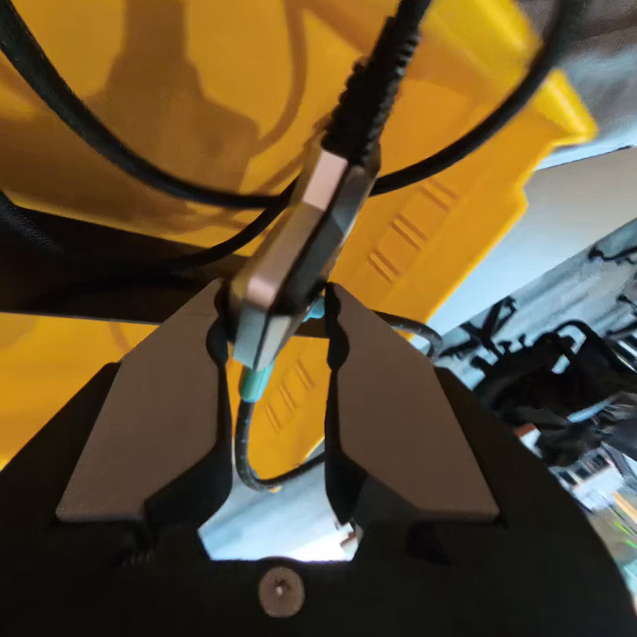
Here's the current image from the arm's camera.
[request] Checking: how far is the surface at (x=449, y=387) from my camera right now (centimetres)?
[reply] roughly 9.1 centimetres
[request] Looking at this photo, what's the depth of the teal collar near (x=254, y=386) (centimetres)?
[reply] roughly 13.7 centimetres
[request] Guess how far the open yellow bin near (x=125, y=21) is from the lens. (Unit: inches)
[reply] roughly 5.9 inches
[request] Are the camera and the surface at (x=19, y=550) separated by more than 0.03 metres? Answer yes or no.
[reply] yes
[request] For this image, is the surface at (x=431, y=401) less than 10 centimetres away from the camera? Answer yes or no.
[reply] yes
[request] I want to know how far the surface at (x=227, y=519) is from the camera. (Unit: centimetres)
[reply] roughly 262.9 centimetres
